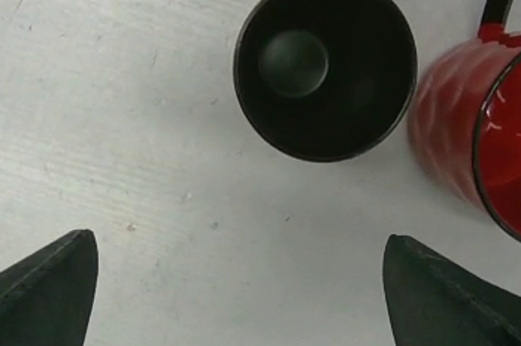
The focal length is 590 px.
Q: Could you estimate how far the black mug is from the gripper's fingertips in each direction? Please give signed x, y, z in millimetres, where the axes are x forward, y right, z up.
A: (136, 39, 68)
